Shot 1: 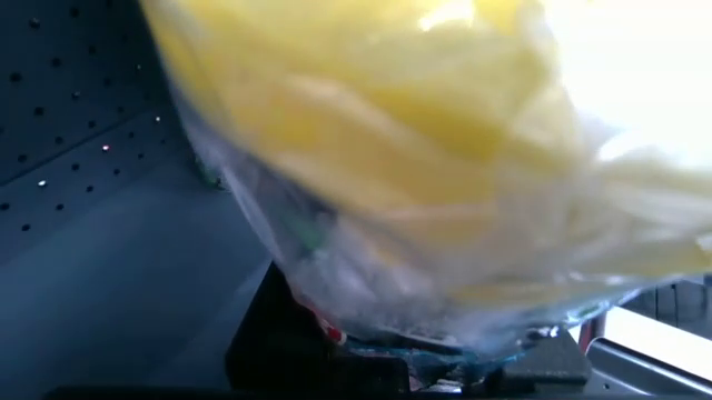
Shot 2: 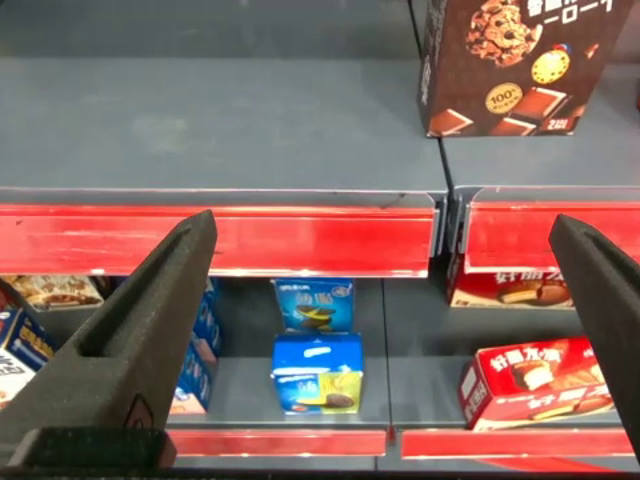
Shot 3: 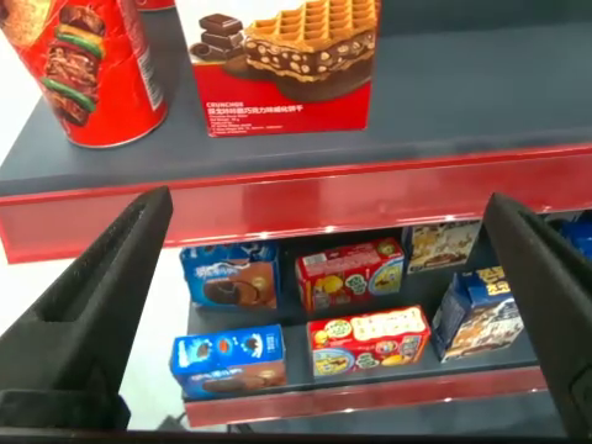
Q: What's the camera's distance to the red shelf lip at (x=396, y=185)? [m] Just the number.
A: 0.227
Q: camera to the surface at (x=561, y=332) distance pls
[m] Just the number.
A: 0.089
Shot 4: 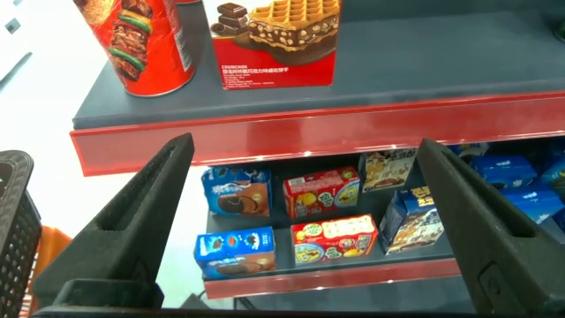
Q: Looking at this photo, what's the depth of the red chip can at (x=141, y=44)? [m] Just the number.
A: 0.219
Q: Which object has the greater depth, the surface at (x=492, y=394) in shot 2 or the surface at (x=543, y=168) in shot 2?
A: surface at (x=492, y=394) in shot 2
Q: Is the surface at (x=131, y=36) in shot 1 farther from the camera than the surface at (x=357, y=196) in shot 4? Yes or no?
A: No.
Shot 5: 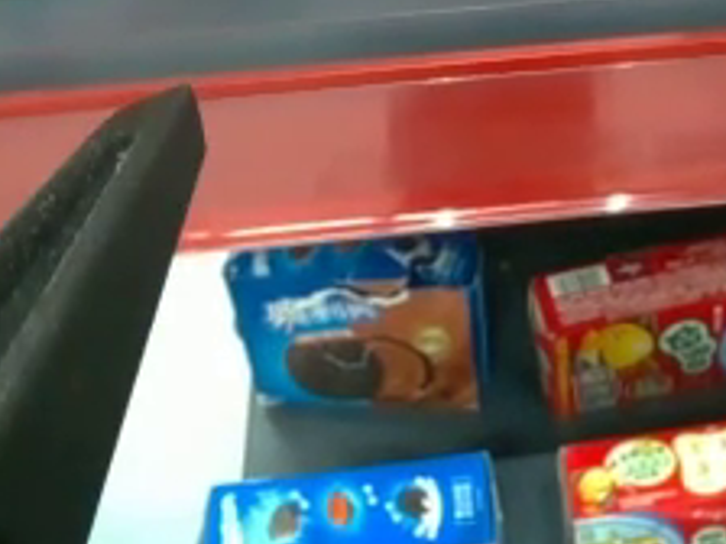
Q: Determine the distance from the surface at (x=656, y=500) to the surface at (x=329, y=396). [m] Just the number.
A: 0.210
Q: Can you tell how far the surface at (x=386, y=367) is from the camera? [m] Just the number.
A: 0.594
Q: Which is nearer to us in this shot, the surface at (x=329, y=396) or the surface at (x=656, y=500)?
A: surface at (x=656, y=500)
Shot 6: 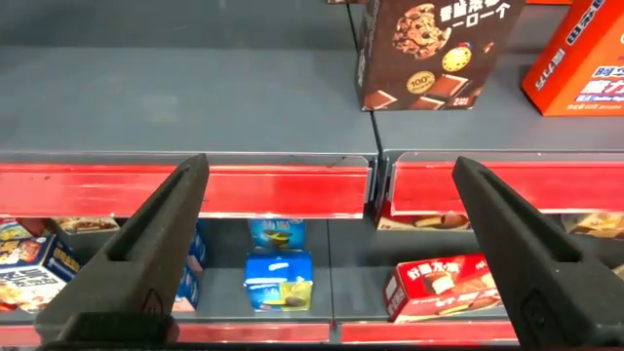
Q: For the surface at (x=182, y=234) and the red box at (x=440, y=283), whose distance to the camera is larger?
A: red box at (x=440, y=283)
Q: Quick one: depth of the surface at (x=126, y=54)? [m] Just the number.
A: 0.295
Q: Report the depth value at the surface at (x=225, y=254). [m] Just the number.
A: 0.591
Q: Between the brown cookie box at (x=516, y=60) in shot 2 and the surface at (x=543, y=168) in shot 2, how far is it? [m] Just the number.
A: 0.059
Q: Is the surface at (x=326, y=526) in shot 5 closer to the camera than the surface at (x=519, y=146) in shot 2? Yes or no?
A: No.
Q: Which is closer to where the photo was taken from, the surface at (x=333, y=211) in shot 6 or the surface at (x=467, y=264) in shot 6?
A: surface at (x=333, y=211) in shot 6
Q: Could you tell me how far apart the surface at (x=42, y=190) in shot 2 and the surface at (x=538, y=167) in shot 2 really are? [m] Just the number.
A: 0.266
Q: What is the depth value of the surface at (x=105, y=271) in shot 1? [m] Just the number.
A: 0.263
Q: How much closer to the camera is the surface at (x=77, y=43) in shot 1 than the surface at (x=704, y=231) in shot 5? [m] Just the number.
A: 0.313
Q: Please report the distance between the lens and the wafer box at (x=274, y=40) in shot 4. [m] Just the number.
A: 0.215
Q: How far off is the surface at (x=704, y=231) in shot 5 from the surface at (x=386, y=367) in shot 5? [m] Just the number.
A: 0.189
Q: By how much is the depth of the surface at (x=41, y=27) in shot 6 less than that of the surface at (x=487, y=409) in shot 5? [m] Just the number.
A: 0.282
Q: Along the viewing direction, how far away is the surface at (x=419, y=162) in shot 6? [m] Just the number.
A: 0.213
